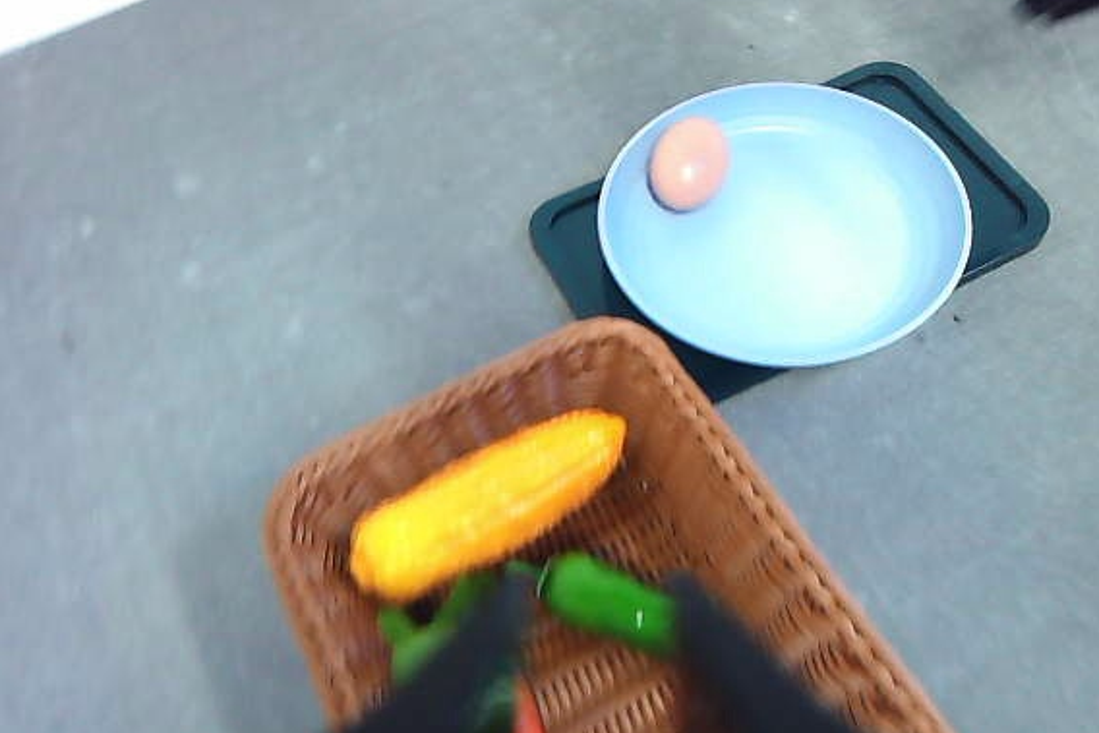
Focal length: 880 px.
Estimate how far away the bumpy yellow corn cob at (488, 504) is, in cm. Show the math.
Real span ≈ 13.3 cm
Edges: (353, 572), (622, 438)
Span in the image = √((622 - 353)² + (572 - 438)²) = 301 px
Depth = focal length × real span / span in the image = 880 × 13.3 / 301 = 38.9 cm
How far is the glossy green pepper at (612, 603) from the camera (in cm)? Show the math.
Real span ≈ 2.8 cm
Edges: (598, 634), (626, 574)
Span in the image = √((626 - 598)² + (634 - 574)²) = 66 px
Depth = focal length × real span / span in the image = 880 × 2.8 / 66 = 37.3 cm
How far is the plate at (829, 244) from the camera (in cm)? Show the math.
Real span ≈ 20.5 cm
Edges: (598, 225), (970, 225)
Span in the image = 970 - 598 = 372 px
Depth = focal length × real span / span in the image = 880 × 20.5 / 372 = 48.5 cm
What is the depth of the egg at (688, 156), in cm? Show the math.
Real span ≈ 5.3 cm
Edges: (688, 118), (688, 209)
Span in the image = 209 - 118 = 91 px
Depth = focal length × real span / span in the image = 880 × 5.3 / 91 = 51.3 cm
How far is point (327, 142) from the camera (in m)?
0.587
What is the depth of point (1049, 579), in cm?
41.4
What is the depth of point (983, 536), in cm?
42.5
